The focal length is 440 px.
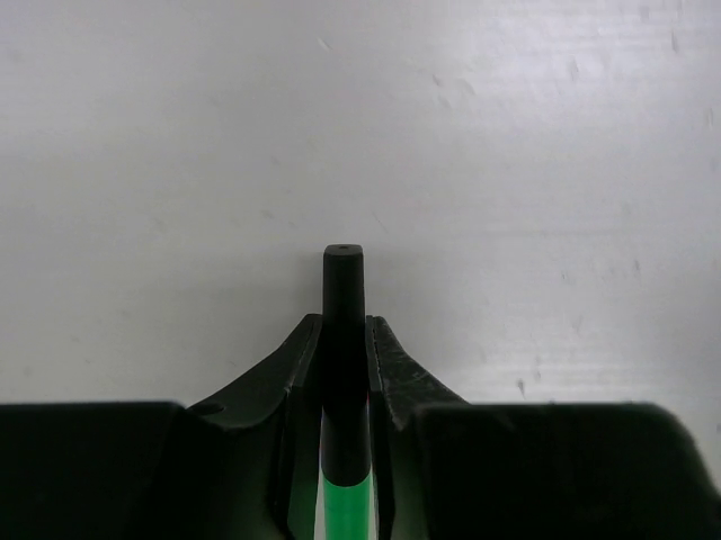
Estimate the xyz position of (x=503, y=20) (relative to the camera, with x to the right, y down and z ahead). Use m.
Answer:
(0.044, -0.082, 0.139)

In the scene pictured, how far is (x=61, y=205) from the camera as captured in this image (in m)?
0.17

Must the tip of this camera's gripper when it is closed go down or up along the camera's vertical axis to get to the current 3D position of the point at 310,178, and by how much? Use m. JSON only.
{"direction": "up", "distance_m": 0.051}

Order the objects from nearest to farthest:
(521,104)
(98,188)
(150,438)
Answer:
(150,438), (521,104), (98,188)

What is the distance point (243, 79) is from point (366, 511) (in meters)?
0.15

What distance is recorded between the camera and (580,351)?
0.511 feet

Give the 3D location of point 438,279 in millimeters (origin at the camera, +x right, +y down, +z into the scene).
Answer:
(27, 1, 157)

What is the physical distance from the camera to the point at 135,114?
0.16 meters

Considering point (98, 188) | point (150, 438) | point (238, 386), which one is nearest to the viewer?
point (150, 438)

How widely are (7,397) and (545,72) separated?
25.1 centimetres

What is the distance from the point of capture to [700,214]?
142 mm

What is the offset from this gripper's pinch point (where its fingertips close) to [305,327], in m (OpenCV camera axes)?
(-0.011, -0.001, -0.022)

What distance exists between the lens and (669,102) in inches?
5.41

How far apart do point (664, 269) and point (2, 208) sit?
0.25 metres

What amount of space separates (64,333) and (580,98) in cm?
21.4

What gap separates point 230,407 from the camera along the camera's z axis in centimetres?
7.3

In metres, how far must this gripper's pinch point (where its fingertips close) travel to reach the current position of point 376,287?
0.02

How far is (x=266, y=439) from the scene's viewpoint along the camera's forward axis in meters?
0.05

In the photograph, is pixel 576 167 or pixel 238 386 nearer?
pixel 238 386

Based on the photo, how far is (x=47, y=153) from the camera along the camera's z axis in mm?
167

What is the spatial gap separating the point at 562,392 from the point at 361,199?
0.10 meters

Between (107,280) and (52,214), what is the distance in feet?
0.11

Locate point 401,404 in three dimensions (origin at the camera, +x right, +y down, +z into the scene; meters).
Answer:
(0.006, 0.022, 0.075)

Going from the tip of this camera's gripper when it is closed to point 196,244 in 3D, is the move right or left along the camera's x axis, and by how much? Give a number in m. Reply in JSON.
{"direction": "left", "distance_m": 0.057}

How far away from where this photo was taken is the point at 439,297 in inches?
6.24

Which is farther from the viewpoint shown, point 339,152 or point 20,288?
point 20,288
